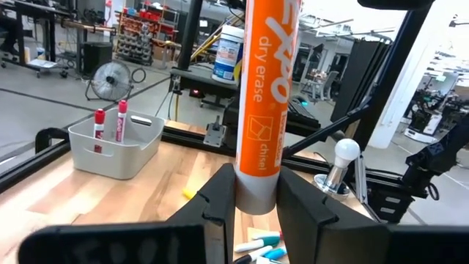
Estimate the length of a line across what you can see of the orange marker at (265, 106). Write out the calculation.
Physical size: about 1.8 cm
Edge pixels: (239, 104), (287, 108)
Size in the image = sqrt((287 - 239)^2 + (108 - 104)^2) = 48 px
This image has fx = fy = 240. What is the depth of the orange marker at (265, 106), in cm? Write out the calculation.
Distance from the camera = focal length * physical size / size in the image = 240 * 1.8 / 48 = 9.0 cm
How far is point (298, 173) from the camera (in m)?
0.701
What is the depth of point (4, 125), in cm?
211.9
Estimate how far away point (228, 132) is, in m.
0.698
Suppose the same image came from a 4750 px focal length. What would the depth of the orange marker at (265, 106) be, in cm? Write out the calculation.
Distance from the camera = focal length * physical size / size in the image = 4750 * 1.8 / 48 = 178.1 cm
